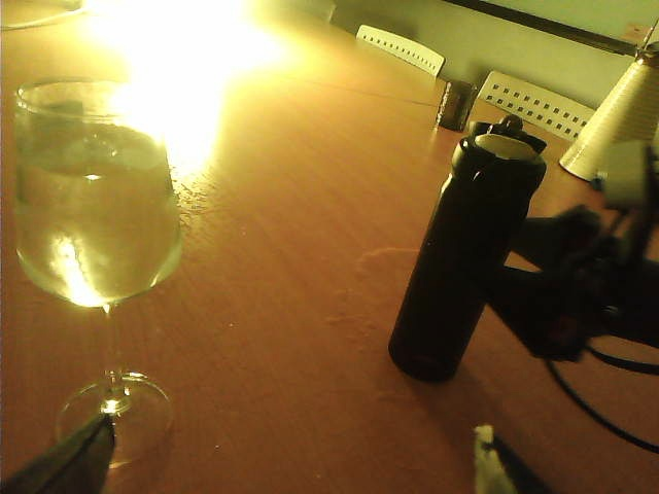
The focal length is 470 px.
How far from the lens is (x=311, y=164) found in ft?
2.471

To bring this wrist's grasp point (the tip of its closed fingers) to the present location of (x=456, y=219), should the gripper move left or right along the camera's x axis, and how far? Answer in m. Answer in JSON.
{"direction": "right", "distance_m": 0.091}

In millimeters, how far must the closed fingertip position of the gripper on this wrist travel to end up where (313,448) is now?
258

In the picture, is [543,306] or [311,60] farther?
[311,60]

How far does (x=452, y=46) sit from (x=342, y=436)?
5.707ft

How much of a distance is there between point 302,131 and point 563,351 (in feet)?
2.173

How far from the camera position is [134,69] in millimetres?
981

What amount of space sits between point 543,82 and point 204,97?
1.129 metres

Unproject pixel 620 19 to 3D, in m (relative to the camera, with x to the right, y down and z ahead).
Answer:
(0.817, -0.665, 1.354)

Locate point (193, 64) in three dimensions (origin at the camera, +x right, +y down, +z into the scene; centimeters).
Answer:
(-34.2, -43.4, 110.8)

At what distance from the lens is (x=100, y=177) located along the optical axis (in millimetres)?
203

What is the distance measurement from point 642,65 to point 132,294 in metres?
0.972

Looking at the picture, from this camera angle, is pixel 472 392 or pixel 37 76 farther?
pixel 37 76

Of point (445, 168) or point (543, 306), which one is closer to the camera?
point (543, 306)

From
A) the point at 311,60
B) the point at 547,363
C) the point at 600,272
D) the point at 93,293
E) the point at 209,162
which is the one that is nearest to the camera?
the point at 93,293

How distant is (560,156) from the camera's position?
1049 mm

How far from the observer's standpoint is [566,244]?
14.18 inches

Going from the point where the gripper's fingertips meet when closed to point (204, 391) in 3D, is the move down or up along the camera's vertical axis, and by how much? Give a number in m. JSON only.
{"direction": "down", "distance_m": 0.070}

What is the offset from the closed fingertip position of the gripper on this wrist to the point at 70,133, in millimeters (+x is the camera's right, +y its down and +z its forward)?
(-101, -85, 99)

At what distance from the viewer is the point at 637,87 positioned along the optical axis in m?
0.863

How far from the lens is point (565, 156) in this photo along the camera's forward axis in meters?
0.981

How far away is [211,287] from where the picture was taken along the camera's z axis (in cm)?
45.6

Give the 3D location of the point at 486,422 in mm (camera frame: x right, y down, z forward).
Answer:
(119, 140, 378)

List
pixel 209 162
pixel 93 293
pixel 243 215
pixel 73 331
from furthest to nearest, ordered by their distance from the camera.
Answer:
pixel 209 162 > pixel 243 215 > pixel 73 331 > pixel 93 293

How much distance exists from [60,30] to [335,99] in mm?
690

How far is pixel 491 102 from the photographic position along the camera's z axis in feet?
4.613

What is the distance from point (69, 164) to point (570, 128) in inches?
51.13
